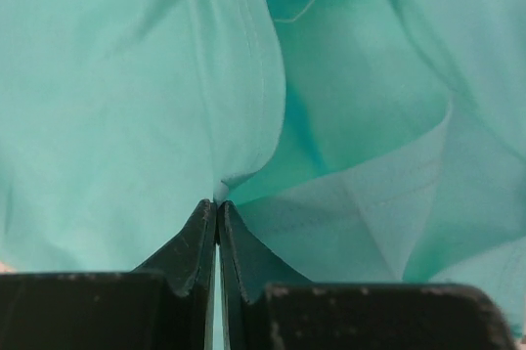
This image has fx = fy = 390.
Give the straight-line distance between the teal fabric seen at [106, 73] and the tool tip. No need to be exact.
Roughly 0.11 m.

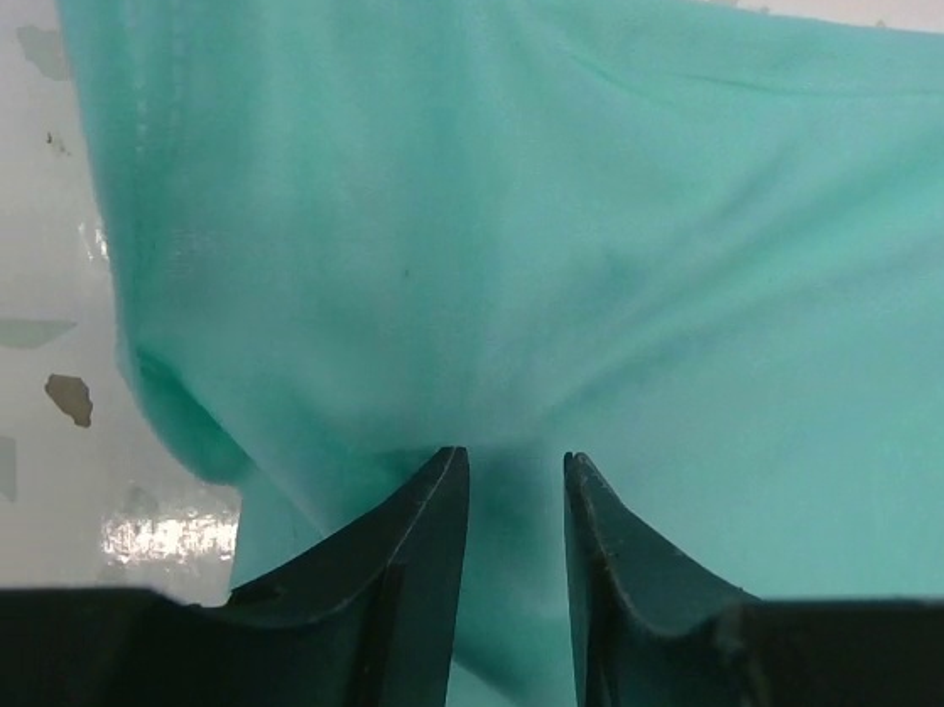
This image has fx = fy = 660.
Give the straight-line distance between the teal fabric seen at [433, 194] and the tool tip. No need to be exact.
Roughly 0.07 m.

